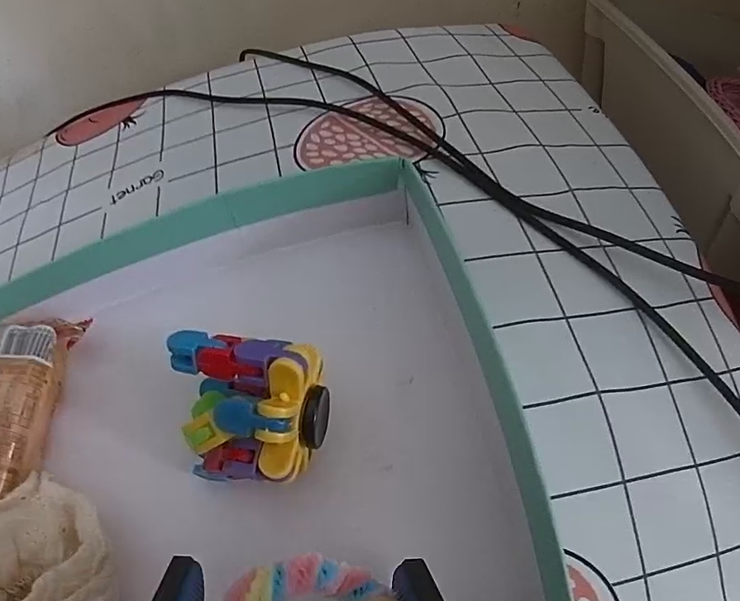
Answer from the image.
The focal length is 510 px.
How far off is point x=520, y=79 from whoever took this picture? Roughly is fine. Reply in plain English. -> I'd estimate 10 inches.
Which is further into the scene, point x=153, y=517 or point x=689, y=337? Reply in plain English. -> point x=689, y=337
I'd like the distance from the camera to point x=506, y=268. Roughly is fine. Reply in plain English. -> I'd estimate 7 inches.
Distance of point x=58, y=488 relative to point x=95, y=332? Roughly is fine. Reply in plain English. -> About 3 inches.
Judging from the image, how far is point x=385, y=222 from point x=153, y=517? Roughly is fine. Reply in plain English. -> About 5 inches, straight-line.
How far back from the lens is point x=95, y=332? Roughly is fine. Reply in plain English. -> Somewhere near 7 inches.
